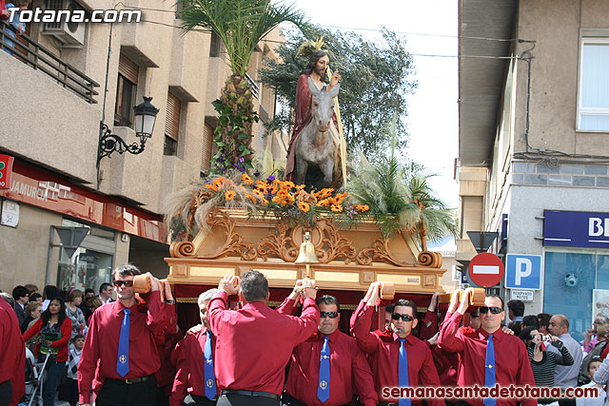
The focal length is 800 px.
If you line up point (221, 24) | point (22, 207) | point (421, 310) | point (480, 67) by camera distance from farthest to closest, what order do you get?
point (480, 67), point (22, 207), point (221, 24), point (421, 310)

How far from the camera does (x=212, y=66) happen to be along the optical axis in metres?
22.9

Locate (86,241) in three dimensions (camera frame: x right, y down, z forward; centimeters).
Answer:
(-440, 77, 1603)

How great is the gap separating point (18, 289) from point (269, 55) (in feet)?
60.6

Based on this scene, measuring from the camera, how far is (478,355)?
20.5ft

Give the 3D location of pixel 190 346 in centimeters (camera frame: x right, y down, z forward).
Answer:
(-91, 115, 640)

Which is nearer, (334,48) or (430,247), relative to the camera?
(430,247)

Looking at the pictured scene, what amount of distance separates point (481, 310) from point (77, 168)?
10305mm

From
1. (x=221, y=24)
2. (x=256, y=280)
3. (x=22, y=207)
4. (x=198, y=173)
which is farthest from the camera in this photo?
(x=198, y=173)

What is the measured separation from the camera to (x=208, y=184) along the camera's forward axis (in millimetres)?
7527

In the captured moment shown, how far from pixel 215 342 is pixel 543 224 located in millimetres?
8282

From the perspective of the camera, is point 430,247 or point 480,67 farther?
point 480,67

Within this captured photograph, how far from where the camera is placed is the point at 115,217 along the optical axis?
17.3 m

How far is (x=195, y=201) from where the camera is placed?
7438mm

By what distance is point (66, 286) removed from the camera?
15336 millimetres

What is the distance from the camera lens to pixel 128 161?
16969 millimetres

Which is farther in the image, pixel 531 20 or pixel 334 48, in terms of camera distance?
pixel 334 48

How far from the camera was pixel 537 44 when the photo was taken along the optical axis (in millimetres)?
13398

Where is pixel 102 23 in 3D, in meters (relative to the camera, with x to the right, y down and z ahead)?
(-4.01, -3.57, 15.80)

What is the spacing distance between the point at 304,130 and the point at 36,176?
7.39 m

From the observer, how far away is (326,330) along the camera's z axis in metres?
6.09

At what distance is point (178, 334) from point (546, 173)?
8156mm

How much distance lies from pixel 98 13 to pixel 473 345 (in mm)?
11537
